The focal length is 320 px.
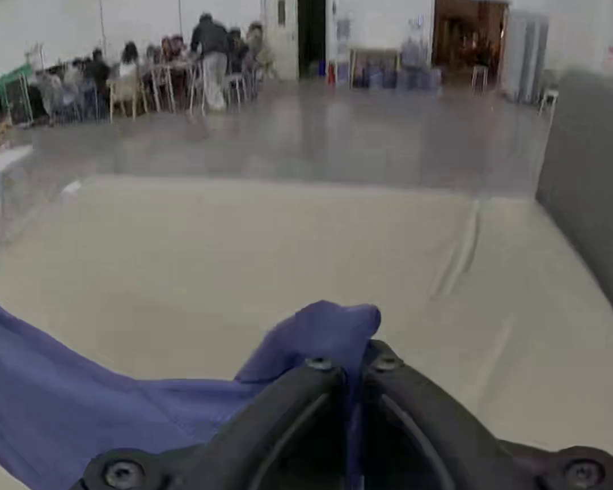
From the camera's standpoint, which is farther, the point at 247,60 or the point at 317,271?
the point at 247,60

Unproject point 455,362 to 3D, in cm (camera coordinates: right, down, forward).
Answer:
(29.4, 24.8, 58.9)

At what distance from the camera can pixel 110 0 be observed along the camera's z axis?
18.109ft

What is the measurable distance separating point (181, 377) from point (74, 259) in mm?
649

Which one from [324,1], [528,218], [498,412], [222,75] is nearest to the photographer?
[498,412]

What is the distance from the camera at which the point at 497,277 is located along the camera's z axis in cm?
76.4

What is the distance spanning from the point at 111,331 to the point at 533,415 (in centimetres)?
92.6

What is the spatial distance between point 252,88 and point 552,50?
631.9cm

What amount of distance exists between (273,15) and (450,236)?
21.605ft

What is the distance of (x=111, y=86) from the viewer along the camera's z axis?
4299 mm

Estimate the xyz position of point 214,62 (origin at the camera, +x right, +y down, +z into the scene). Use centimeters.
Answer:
(-147.7, -268.5, 423.1)

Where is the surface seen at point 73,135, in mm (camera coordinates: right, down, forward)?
(-4322, -1788, 4713)

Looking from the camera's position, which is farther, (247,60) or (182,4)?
(182,4)

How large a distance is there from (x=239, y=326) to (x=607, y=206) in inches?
38.37

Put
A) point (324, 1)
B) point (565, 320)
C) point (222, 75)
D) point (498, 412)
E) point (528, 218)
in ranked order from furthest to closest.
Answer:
point (324, 1) > point (222, 75) > point (528, 218) > point (565, 320) > point (498, 412)

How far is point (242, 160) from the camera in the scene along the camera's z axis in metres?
3.191

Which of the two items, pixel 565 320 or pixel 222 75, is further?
pixel 222 75

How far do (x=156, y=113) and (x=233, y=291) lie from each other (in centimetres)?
559.0

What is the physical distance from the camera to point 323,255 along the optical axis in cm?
91.1

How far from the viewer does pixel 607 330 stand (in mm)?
542

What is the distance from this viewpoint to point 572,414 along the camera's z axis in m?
0.422

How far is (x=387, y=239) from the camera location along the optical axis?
37.57 inches

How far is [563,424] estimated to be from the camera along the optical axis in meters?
0.413
